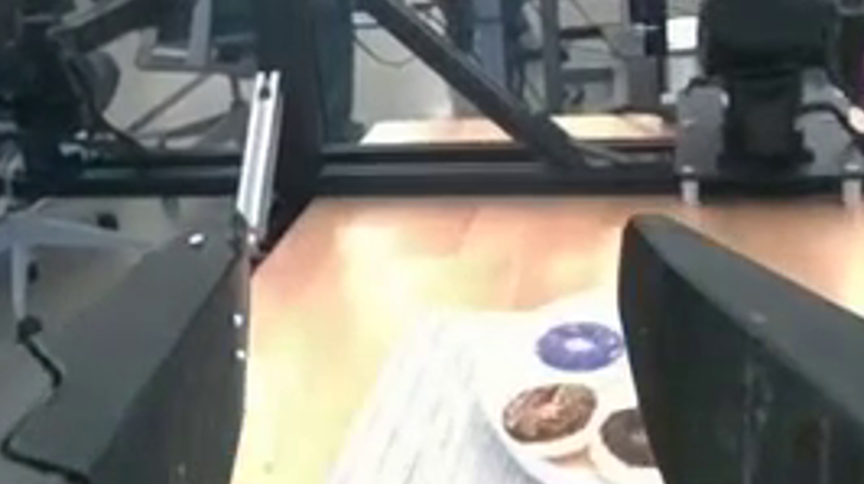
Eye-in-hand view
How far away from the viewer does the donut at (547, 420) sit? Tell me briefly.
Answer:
Close to 50 centimeters.
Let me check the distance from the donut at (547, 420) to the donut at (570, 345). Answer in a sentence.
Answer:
It's about 7 centimeters.
